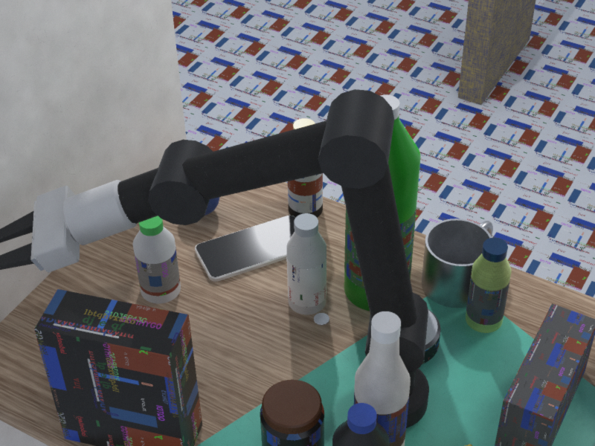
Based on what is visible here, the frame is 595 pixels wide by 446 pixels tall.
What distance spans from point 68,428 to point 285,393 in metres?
0.27

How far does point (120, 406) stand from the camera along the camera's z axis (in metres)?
1.20

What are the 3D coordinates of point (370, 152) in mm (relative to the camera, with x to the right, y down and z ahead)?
(67, -65, 1002)

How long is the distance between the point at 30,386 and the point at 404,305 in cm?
49.4

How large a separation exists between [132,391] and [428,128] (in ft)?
6.99

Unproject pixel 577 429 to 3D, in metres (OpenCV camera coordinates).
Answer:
(0.333, 0.245, 1.281)

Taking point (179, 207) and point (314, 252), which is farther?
point (314, 252)

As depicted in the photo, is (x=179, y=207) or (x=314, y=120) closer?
(x=179, y=207)

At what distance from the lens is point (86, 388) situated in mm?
1195

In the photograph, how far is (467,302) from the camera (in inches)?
54.73

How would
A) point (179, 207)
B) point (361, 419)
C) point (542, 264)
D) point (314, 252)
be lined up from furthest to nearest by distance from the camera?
point (542, 264) > point (314, 252) > point (179, 207) > point (361, 419)

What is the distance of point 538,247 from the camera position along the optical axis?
281.4cm

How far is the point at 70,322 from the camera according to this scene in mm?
1149

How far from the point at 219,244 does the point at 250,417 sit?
293mm

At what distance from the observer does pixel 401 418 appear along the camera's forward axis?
3.871 ft

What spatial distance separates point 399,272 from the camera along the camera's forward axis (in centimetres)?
113.3

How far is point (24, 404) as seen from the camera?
1321mm
